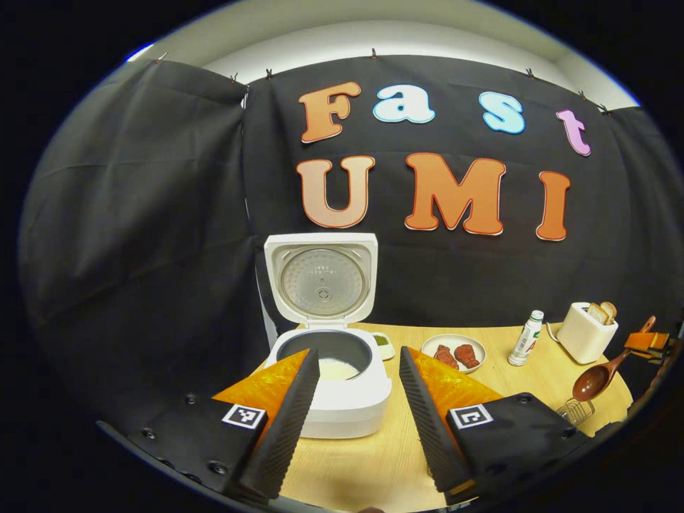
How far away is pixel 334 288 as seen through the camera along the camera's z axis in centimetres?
51.1

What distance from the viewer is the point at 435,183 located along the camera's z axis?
690 mm

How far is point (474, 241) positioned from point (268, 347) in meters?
1.173

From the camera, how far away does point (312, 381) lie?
0.386ft

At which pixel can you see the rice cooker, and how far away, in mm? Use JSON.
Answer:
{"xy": [338, 399], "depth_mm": 275}

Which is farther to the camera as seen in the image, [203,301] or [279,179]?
[279,179]

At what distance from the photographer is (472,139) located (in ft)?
1.939

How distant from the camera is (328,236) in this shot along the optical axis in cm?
46.2

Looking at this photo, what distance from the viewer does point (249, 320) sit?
1.008 m

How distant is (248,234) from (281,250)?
624 millimetres

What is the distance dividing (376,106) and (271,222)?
28.37 inches

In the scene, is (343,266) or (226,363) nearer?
(343,266)

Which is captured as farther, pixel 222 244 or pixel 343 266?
pixel 222 244

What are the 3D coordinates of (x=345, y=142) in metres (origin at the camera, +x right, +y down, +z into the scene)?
(0.008, -0.501, 0.779)

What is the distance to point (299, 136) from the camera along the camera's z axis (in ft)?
2.766

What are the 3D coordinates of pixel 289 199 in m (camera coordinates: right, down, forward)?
(-0.232, -0.282, 0.957)

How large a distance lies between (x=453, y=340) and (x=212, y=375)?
0.968 metres

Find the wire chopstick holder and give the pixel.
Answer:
(576, 410)

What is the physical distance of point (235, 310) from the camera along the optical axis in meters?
0.917
